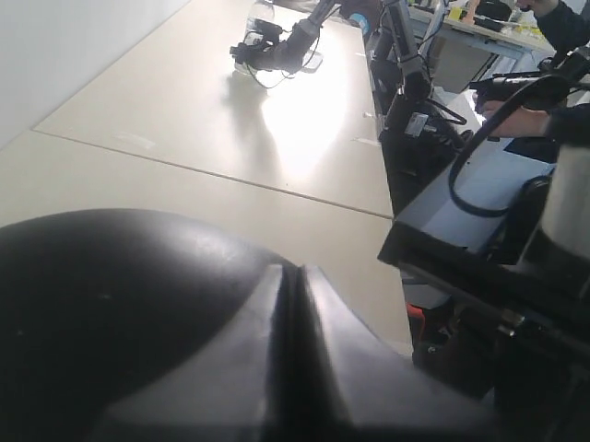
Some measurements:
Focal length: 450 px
camera to the spot at (182, 23) distance pls
(Unit: centimetres) Format: JSON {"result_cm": 146.3}
camera to the table at (185, 138) distance pls
(Unit: centimetres) Format: JSON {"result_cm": 92.9}
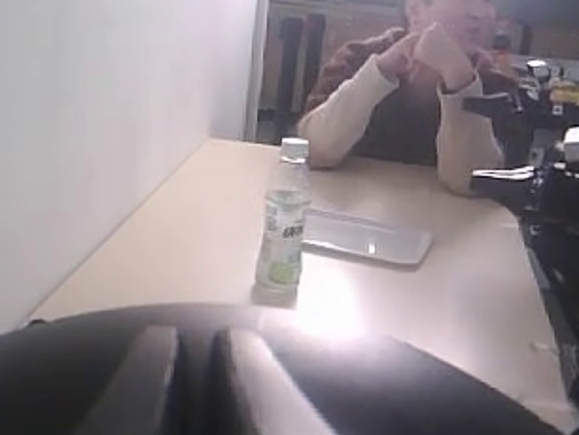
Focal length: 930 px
camera to the spot at (491, 271) distance pls
(Unit: centimetres) Format: JSON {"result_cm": 148.2}
camera to the spot at (324, 265) distance pls
(Unit: centimetres) Format: JSON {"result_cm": 149.3}
